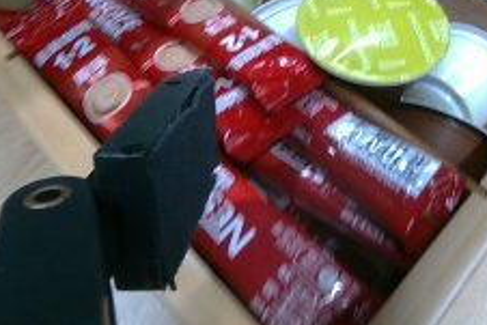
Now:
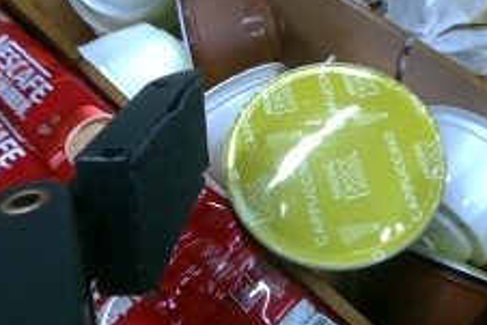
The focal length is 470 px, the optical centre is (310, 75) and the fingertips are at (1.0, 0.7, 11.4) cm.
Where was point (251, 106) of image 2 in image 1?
out of view
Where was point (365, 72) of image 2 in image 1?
out of view
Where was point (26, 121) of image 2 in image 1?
out of view
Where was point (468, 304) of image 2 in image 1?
[463, 145]
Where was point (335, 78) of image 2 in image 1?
out of view
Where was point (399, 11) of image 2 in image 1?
out of view
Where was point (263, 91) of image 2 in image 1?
out of view
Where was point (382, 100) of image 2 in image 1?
out of view
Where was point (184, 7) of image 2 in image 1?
out of view
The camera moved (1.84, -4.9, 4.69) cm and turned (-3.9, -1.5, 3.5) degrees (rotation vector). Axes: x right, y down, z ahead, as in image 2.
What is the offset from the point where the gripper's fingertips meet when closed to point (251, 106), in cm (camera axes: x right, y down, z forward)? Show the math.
Match in image 1: out of view, so can't triangulate
Estimated depth: about 11.9 cm
Right of the camera = (x - centre x) * depth / focal length = (251 - 310) * 11.9 / 470 = -1.5 cm
Down from the camera = (y - centre y) * depth / focal length = (106 - 75) * 11.9 / 470 = 0.8 cm
From the fingertips = (right, down, depth) - fingertips = (-1.5, 0.8, 11.9) - (1.0, 0.7, 11.4) = (-2.5, 0.1, 0.5) cm
If I closed now, would that point be between the fingertips? maybe
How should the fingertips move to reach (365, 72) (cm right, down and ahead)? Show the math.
Match in image 1: out of view, so can't triangulate
Estimated depth: about 12.5 cm
Right of the camera = (x - centre x) * depth / focal length = (365 - 310) * 12.5 / 470 = 1.5 cm
Down from the camera = (y - centre y) * depth / focal length = (72 - 75) * 12.5 / 470 = -0.1 cm
From the fingertips = (right, down, depth) - fingertips = (1.5, -0.1, 12.5) - (1.0, 0.7, 11.4) = (0.5, -0.8, 1.1) cm
If I closed now, would that point be between the fingertips? maybe
